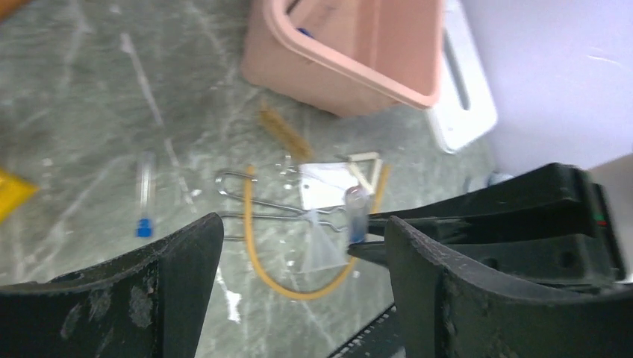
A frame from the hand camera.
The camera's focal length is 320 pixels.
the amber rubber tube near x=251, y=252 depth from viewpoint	35.9 cm
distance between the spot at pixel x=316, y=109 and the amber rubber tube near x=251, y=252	21.1 cm
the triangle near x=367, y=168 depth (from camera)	48.4 cm
